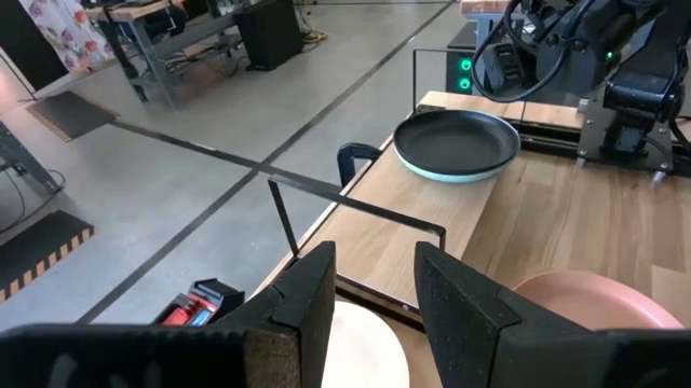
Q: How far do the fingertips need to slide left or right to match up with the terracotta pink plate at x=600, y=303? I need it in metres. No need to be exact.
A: right 0.29 m
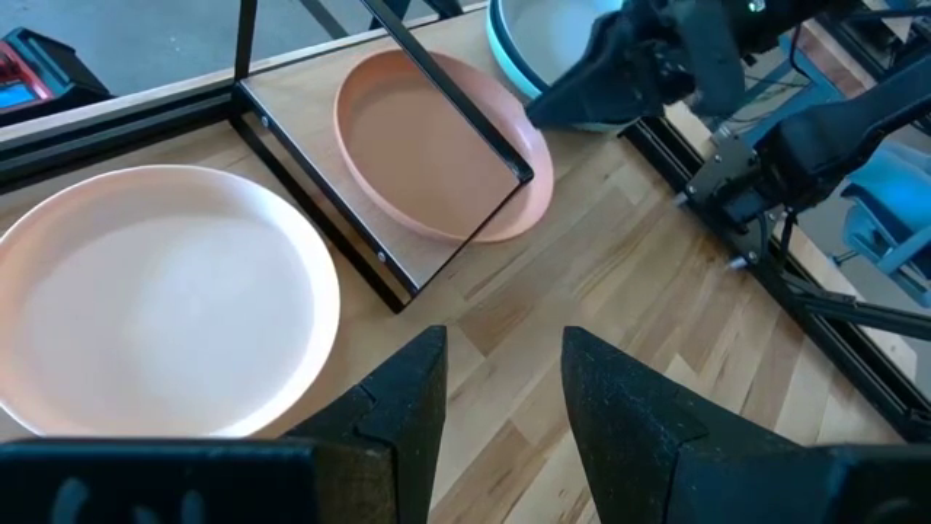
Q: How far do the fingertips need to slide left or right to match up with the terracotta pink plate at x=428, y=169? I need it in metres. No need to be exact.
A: left 0.04 m
